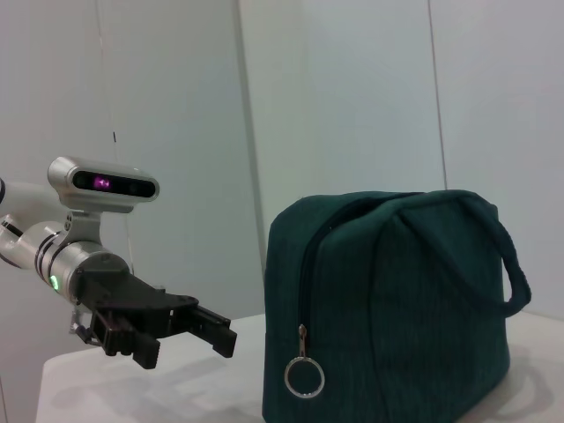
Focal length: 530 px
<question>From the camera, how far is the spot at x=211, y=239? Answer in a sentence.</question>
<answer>I'd estimate 1.39 meters.</answer>
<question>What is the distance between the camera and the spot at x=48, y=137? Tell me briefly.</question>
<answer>Around 1.30 meters.</answer>
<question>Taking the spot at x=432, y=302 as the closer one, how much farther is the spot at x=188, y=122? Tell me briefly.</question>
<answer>Roughly 0.96 meters.</answer>
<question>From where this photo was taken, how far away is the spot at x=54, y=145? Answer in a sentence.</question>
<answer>It's about 1.30 meters away.</answer>
